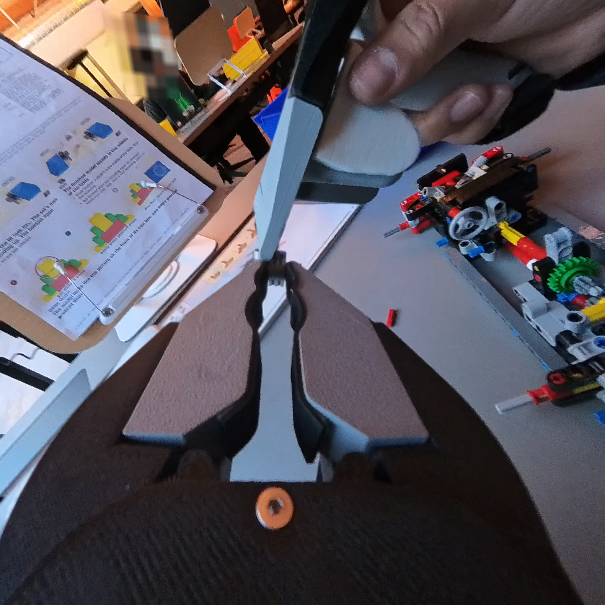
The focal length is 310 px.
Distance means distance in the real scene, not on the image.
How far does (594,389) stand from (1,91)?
70.0 centimetres

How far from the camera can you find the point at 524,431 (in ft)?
0.549

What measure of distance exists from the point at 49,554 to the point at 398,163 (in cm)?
15.3

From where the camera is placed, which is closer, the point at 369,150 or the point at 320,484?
the point at 320,484

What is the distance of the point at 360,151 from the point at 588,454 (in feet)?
0.552

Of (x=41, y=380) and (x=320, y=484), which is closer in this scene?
(x=320, y=484)

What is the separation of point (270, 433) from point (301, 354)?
179mm

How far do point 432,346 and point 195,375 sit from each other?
0.182 m

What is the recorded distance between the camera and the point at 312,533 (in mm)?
48

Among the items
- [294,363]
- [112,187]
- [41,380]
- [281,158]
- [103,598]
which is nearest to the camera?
[103,598]

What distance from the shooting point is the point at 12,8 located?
4441mm

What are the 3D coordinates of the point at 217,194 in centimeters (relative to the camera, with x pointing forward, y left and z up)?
(46.8, 13.4, 17.1)

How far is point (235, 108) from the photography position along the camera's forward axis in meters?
1.741

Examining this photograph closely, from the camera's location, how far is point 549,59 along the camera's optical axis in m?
0.144

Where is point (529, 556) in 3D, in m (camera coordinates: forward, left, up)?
(0.053, -0.035, -0.039)

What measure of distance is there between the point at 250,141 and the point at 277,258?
2.583 metres

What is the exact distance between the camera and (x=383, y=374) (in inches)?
3.17

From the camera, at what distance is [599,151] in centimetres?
24.5

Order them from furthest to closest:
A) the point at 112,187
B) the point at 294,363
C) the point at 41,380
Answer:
the point at 41,380 → the point at 112,187 → the point at 294,363

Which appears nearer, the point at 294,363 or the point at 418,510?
the point at 418,510

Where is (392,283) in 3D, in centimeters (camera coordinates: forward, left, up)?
(26.9, -7.5, 1.8)

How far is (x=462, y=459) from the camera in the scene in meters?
0.064

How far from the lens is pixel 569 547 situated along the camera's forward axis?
0.138 meters
